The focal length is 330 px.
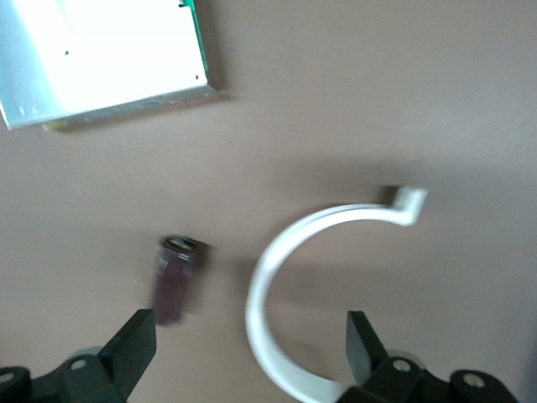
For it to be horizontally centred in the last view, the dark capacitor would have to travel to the right.
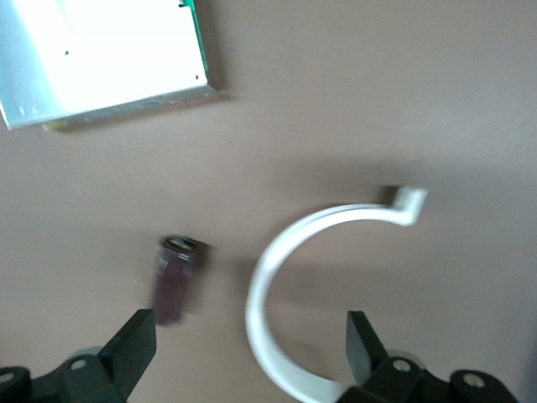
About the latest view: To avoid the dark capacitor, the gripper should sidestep right.
